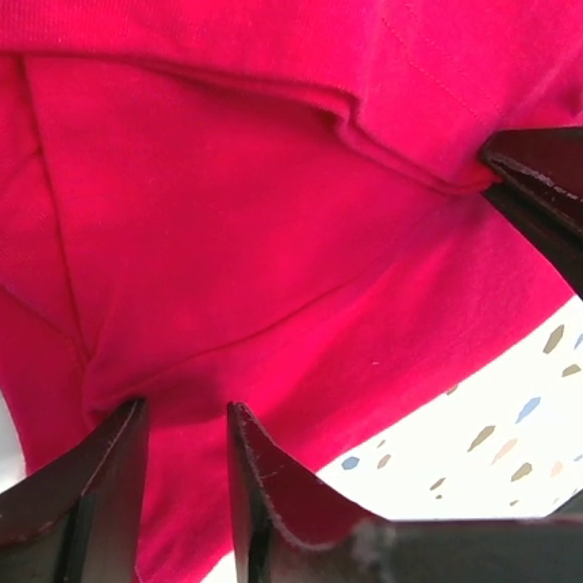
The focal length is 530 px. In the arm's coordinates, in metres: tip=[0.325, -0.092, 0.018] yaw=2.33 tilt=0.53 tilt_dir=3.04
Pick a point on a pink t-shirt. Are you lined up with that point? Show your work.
Pink t-shirt: at (195, 202)
Spot straight below the gripper: (184, 408)
Gap right in the image: about 0.004 m
Gap up in the image: about 0.058 m
Image right, in the arm's axes = (cos(yaw), sin(yaw)) = (cos(2.33), sin(2.33)) = (-0.688, 0.725)
Image up, in the arm's axes = (-sin(yaw), cos(yaw)) = (-0.725, -0.688)
Move = gap right * image right + gap up * image up = 0.004 * (-0.688, 0.725) + 0.058 * (-0.725, -0.688) = (-0.045, -0.037) m
Goal = tip + move = (0.325, -0.092) + (-0.045, -0.037) = (0.280, -0.129) m
Length of the move = sqrt((-0.045)^2 + (-0.037)^2) = 0.058 m
Lined up (within 0.02 m)? 0.058 >= 0.02, so no
